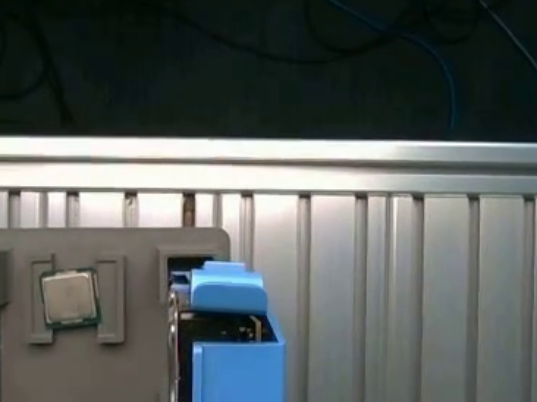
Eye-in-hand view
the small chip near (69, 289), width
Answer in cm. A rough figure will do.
4 cm.
